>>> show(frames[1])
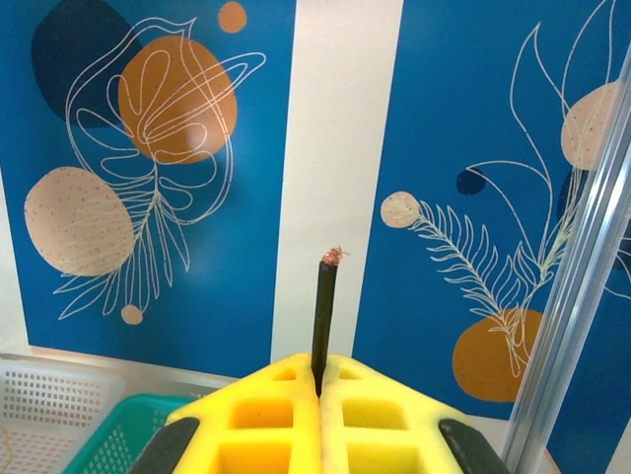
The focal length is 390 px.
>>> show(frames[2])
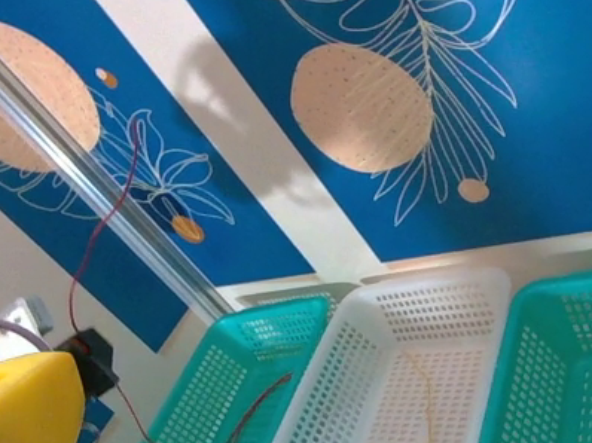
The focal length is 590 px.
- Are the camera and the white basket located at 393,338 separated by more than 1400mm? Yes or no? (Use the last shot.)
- No.
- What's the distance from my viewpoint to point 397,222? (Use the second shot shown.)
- 741mm.
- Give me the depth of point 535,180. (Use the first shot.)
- 480mm.
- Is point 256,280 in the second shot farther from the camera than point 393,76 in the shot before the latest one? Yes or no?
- Yes.
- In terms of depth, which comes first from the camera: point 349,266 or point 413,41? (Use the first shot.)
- Point 413,41.
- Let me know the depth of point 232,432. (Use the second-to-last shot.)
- 61mm.
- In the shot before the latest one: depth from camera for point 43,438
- 616mm.
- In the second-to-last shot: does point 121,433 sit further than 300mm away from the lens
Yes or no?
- Yes.
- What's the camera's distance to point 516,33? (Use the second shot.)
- 493mm.
